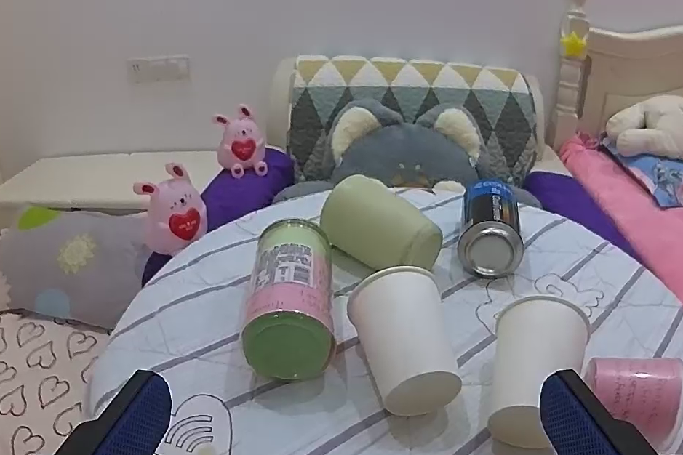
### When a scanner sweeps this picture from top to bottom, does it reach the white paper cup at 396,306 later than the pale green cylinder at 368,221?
Yes

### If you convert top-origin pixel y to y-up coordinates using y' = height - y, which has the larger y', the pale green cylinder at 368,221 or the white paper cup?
The pale green cylinder

